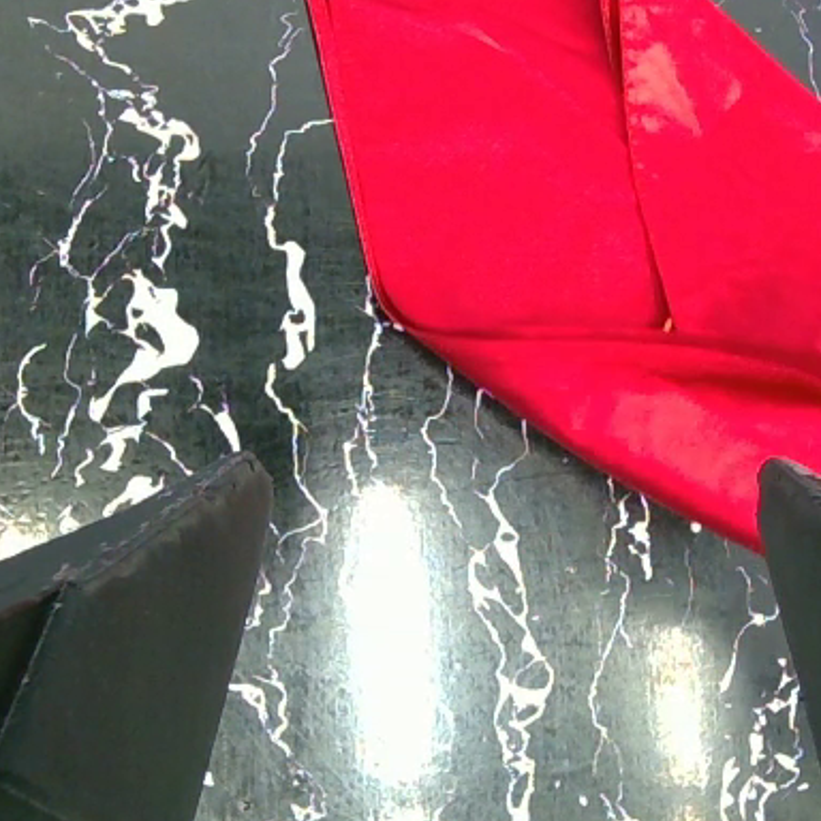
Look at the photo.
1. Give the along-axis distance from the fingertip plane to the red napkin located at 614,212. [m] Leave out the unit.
0.235
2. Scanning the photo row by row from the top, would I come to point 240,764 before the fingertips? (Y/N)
N
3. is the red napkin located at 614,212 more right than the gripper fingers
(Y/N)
Y
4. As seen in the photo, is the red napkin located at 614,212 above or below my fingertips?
above
